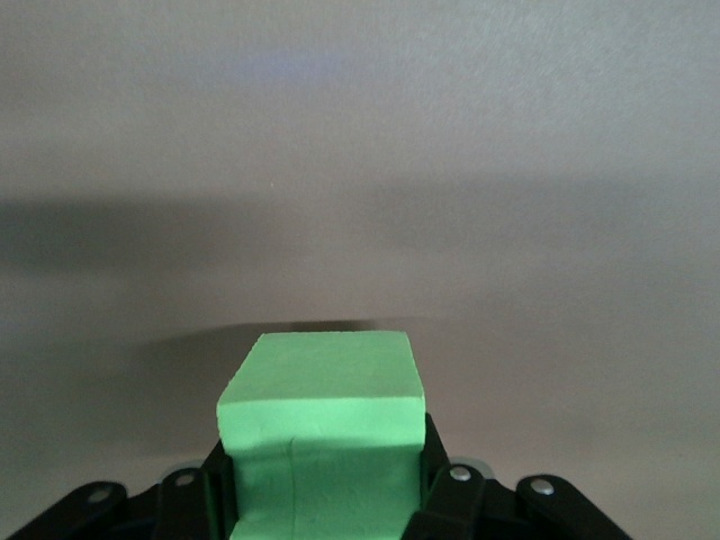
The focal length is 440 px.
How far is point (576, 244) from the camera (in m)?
0.202
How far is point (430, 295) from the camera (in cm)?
20.3
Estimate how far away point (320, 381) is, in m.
0.130
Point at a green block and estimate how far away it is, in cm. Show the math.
Position in the image: (321, 410)
Edges: (221, 435), (424, 435)
Apparent size = 424 - 221 = 203 px
True size ≈ 5.7 cm
Distance = focal length × true size / apparent size = 440 × 5.7 / 203 = 12.4 cm
